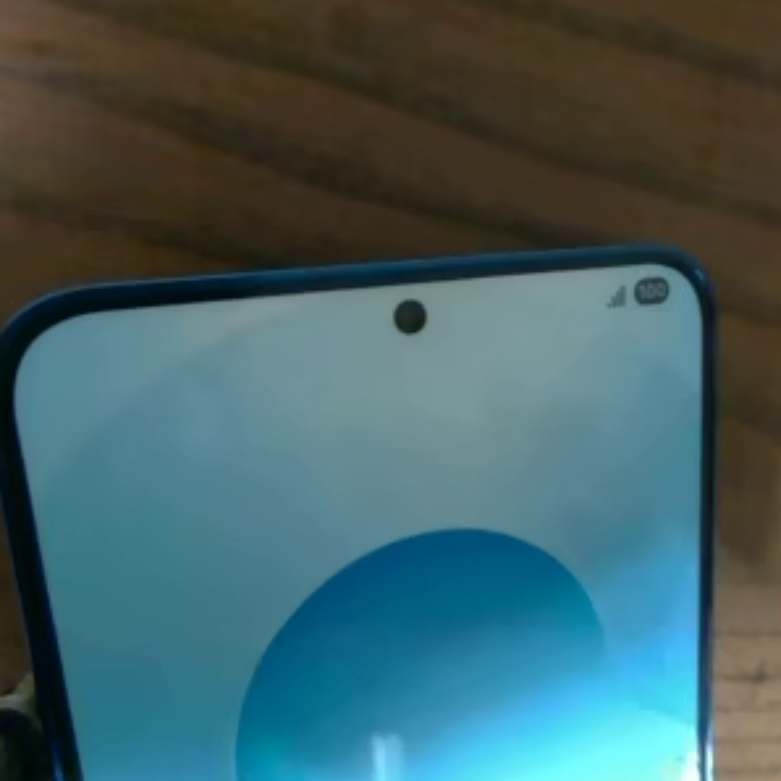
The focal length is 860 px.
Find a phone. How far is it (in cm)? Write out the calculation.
Location: (352, 467)
Edges: (17, 573), (708, 573)
Size in the image = 708 - 17 = 691 px
Actual size: about 7.4 cm
Distance = focal length * actual size / size in the image = 860 * 7.4 / 691 = 9.2 cm
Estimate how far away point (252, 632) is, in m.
0.088
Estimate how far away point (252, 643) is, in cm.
8.8
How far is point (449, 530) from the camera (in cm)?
9.1
